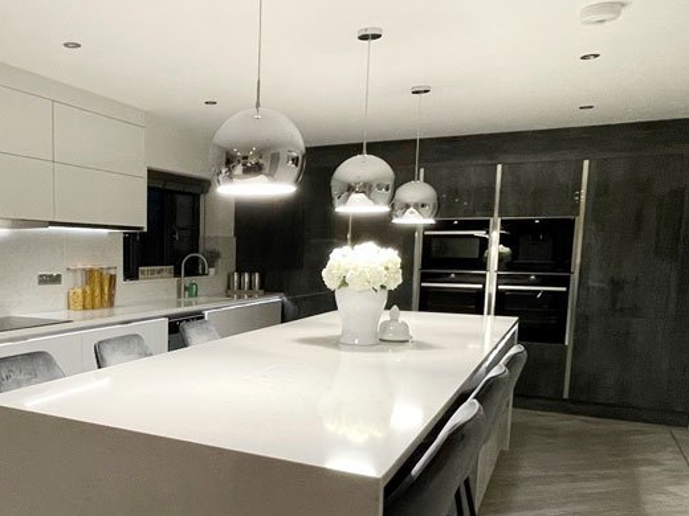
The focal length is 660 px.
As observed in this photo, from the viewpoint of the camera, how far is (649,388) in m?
5.90

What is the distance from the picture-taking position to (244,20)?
2.98m

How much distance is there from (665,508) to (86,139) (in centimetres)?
394

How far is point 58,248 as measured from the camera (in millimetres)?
4235

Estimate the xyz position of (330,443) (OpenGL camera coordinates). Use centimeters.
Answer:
(-4, -44, -155)

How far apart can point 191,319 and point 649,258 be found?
359 cm

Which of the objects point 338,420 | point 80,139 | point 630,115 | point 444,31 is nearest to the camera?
point 338,420

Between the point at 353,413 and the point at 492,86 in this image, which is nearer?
the point at 353,413

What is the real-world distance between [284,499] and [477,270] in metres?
5.01

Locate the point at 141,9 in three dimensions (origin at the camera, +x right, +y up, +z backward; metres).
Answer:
(-0.88, 1.05, -2.78)

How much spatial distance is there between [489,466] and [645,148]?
3.09m

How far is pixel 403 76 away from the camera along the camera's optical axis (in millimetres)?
4138

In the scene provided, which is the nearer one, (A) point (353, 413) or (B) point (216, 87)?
(A) point (353, 413)

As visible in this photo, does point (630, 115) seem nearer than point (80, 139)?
No

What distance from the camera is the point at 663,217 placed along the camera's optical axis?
232 inches

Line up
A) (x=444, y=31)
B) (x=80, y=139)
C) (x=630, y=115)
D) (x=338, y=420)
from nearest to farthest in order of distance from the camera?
(x=338, y=420) < (x=444, y=31) < (x=80, y=139) < (x=630, y=115)

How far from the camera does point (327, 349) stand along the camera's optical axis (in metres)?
2.96

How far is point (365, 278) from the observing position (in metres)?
3.02

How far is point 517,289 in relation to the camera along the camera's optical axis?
6170mm

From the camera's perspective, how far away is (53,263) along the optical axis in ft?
13.7

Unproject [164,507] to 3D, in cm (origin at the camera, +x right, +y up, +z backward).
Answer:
(-43, -60, -147)

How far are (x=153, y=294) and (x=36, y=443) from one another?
3810 millimetres

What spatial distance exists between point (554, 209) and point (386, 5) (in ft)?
11.5
